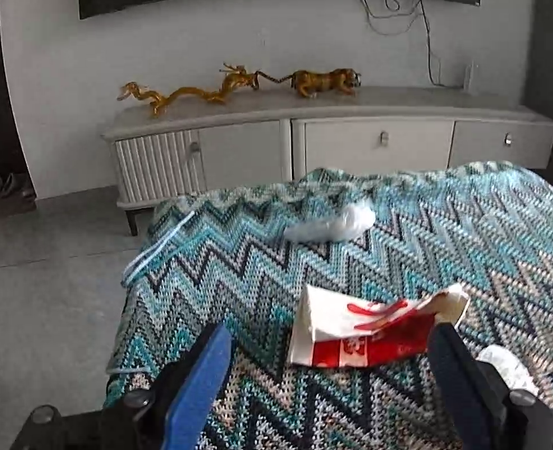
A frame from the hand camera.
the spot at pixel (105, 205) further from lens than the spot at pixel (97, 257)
Yes
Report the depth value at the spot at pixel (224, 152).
1106 mm, roughly.
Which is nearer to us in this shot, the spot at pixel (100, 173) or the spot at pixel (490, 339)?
The spot at pixel (490, 339).
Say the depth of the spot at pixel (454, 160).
Its depth is about 1206 mm.
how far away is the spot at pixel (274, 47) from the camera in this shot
The depth is 1192 mm.
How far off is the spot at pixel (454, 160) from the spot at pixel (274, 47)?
It comes to 807 mm.
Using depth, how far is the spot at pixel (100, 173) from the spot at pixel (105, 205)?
141 mm
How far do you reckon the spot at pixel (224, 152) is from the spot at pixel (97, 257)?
Roughly 592 mm in a straight line.
